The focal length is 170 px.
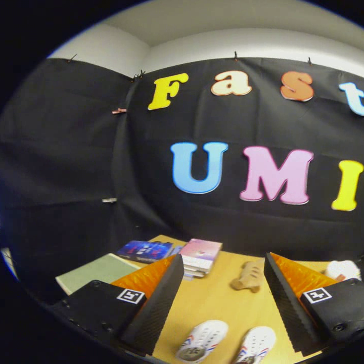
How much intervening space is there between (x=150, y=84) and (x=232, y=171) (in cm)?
111.3

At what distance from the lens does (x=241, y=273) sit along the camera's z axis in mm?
516

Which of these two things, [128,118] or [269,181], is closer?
[269,181]

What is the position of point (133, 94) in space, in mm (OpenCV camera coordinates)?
(-518, -908, 1282)

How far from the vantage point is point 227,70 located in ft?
2.731

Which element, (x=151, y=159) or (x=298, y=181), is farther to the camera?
(x=151, y=159)

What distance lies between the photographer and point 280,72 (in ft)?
2.119

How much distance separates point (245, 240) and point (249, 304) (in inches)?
18.62

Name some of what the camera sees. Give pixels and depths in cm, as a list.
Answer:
- wooden table (223, 303): 40.0 cm

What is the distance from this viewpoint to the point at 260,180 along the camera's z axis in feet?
2.485

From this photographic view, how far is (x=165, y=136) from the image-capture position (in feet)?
3.477

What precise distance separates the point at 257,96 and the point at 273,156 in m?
0.417

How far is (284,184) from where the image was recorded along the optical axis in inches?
27.53

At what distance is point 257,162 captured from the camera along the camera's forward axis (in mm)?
762

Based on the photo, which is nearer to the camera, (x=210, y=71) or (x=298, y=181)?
(x=298, y=181)

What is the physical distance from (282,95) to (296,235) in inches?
35.03

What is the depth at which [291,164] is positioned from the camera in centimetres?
67.4

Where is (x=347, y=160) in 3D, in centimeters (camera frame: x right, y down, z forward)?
(79.9, -14.3, 51.2)
